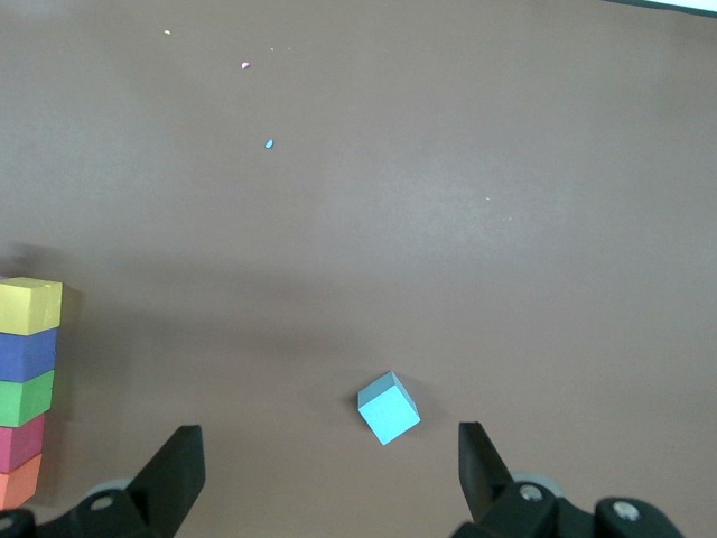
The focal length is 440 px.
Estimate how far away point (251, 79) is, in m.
0.578
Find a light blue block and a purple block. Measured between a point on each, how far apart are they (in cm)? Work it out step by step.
Light blue block: at (387, 406), depth ~ 54.8 cm
Purple block: at (26, 355), depth ~ 55.4 cm
Offset in the image plane ~ 46.9 cm
Depth offset = 55.4 - 54.8 = 0.6 cm
Straight-line distance = sqrt(offset in the image plane**2 + depth offset**2) = sqrt(46.9**2 + 0.6**2) = 46.9 cm
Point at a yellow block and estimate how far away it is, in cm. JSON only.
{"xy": [30, 302], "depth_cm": 55.0}
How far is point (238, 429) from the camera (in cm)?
61.5
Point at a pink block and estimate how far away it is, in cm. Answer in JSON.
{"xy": [20, 443], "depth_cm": 57.3}
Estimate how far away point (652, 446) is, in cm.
61.0
